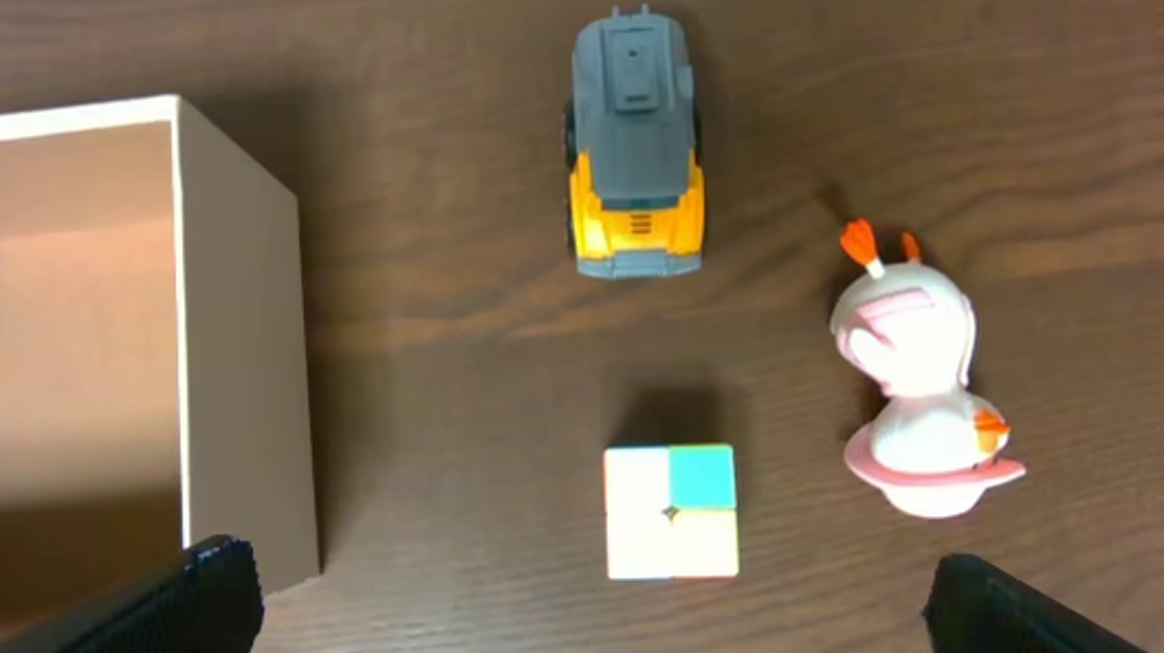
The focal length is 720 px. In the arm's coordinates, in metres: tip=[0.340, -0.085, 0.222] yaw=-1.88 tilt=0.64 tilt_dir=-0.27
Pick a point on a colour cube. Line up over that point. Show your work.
Colour cube: at (665, 511)
Going straight down, the gripper lands at: (603, 530)
Offset right in the picture ≈ 0.024 m
Offset up in the picture ≈ 0.008 m
Picture right, in the arm's axes = (cos(yaw), sin(yaw)) = (cos(-1.88), sin(-1.88)) = (-0.304, -0.953)
Picture up, in the arm's axes = (-sin(yaw), cos(yaw)) = (0.953, -0.304)
Move = offset right × picture right + offset up × picture up = 0.024 × (-0.304, -0.953) + 0.008 × (0.953, -0.304) = (0.000, -0.025) m
New position = tip + move = (0.340, -0.085) + (0.000, -0.025) = (0.340, -0.110) m
Distance to move = √(0.000² + (-0.025)²) = 0.025 m
Lined up before moving (within 0.02 m)? 0.025 ≥ 0.02, so no
